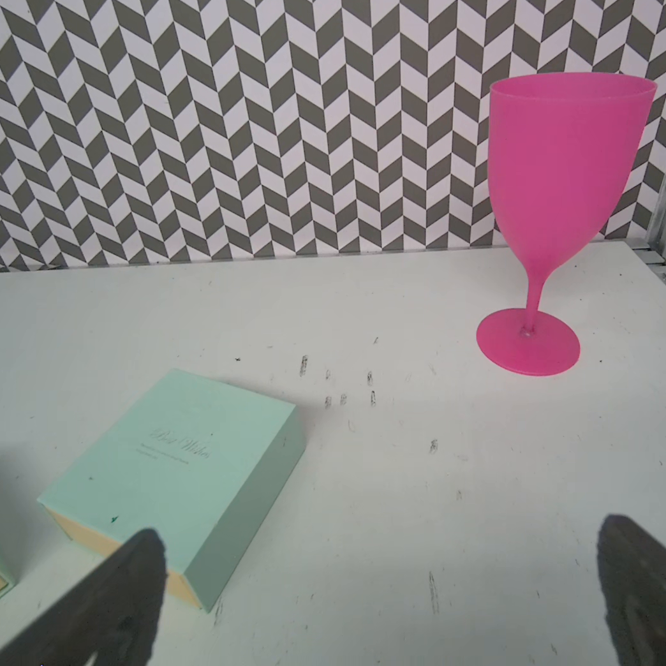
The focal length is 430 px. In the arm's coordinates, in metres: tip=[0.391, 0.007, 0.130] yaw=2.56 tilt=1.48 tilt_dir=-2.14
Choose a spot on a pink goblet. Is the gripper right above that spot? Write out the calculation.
Pink goblet: pixel (565, 180)
Where the gripper would land: below the image
Offset right in the image ~ 0.119 m
Offset up in the image ~ 0.178 m
Image right, in the arm's axes = (cos(yaw), sin(yaw)) = (cos(2.56), sin(2.56)) = (-0.836, 0.549)
Image up, in the arm's axes = (-sin(yaw), cos(yaw)) = (-0.549, -0.836)
Move = offset right * image right + offset up * image up = 0.119 * (-0.836, 0.549) + 0.178 * (-0.549, -0.836) = (-0.197, -0.083) m
Target = tip + move = (0.391, 0.007) + (-0.197, -0.083) = (0.194, -0.076) m
Distance to move = sqrt((-0.197)**2 + (-0.083)**2) = 0.214 m
Lined up (within 0.02 m)? 0.214 >= 0.02, so no
